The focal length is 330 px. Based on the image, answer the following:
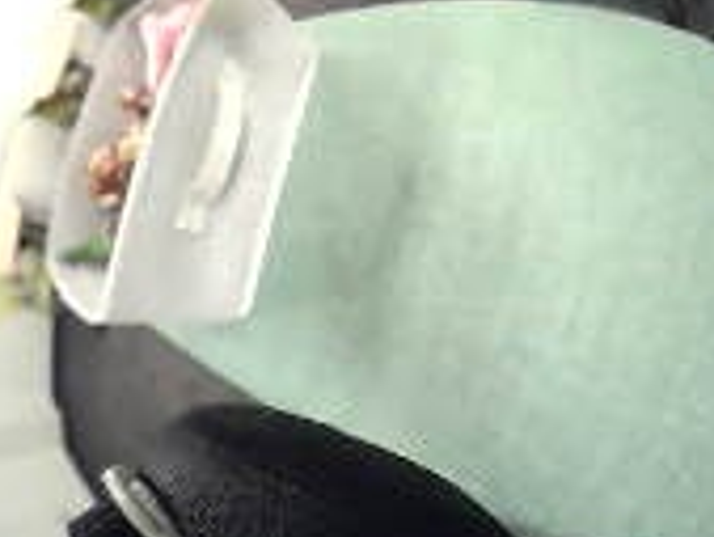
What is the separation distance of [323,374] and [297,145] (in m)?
0.234

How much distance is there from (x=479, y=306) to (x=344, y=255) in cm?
12.4

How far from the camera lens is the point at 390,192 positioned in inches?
11.31

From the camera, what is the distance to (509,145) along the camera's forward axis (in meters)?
0.249

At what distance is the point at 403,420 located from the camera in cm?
26.7

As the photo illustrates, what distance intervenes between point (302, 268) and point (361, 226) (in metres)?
0.071

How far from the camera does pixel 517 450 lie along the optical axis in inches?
9.07

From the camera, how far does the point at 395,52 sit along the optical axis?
0.293 metres

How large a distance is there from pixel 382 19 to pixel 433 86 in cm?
11.3

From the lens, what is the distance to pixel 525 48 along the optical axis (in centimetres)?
24.1

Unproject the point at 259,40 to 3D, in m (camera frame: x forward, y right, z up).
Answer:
(0.240, -0.078, 0.204)

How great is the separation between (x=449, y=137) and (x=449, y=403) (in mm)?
218

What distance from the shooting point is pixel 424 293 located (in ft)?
0.887

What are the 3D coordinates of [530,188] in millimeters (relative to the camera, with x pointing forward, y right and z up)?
(242, 137, 59)

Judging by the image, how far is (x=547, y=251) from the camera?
0.774 feet

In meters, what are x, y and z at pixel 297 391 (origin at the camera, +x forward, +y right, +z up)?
(0.305, -0.053, -0.120)

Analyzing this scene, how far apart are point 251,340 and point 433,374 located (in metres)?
0.184

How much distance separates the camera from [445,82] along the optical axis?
271 millimetres
